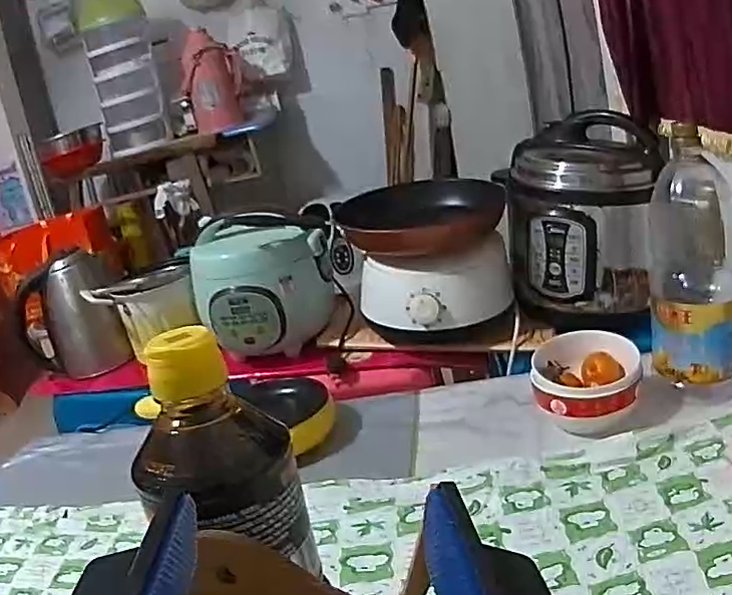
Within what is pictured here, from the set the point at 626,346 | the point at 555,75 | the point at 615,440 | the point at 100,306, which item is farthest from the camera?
the point at 555,75

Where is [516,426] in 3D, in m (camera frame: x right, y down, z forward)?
(0.160, 0.134, 0.628)

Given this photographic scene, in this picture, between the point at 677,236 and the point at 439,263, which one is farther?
the point at 439,263

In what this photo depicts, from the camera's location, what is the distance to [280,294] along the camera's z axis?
2.900 feet

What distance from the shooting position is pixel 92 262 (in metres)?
1.007

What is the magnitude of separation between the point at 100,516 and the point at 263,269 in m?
0.419

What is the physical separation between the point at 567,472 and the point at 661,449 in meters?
0.098

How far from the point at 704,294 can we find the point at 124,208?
1.947 metres

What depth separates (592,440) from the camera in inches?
22.19

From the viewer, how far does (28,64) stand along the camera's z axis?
7.164 feet

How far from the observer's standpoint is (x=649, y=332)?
2.619ft

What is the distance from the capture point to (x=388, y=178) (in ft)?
7.879

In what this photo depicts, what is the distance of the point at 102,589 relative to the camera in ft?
0.278

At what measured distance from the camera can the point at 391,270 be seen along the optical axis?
2.780ft

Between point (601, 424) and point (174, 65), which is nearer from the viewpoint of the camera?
point (601, 424)

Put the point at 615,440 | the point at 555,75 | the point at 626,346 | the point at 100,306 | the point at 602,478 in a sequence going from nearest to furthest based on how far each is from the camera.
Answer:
the point at 602,478
the point at 615,440
the point at 626,346
the point at 100,306
the point at 555,75

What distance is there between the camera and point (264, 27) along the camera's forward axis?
7.015 feet

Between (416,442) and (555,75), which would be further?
(555,75)

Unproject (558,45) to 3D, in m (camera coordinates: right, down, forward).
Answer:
(0.685, -0.890, 1.980)

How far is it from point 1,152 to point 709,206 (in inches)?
94.26

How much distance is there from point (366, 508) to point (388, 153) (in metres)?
1.971

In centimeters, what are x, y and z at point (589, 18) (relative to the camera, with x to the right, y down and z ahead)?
(79.7, -98.7, 192.3)

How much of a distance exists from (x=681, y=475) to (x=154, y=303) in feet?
2.592
